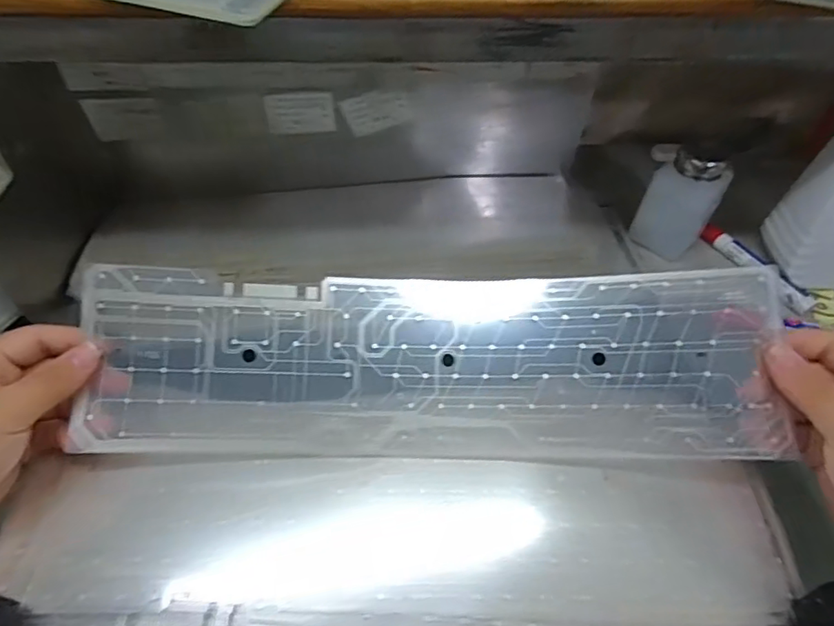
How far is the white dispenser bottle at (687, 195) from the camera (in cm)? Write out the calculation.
Endpoints: (698, 147), (665, 259)
Physical span ~ 10.4 cm
Span in the image = sqrt((698 - 665)**2 + (259 - 147)**2) = 117 px
Focal length ~ 540 px
Distance from the camera = focal length * physical span / span in the image = 540 * 10.4 / 117 = 48.0 cm
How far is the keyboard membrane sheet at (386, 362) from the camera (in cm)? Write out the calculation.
Endpoints: (73, 408), (787, 412)
Physical span ~ 43.9 cm
Span in the image = sqrt((787 - 73)**2 + (412 - 408)**2) = 714 px
Distance from the camera = focal length * physical span / span in the image = 540 * 43.9 / 714 = 33.2 cm
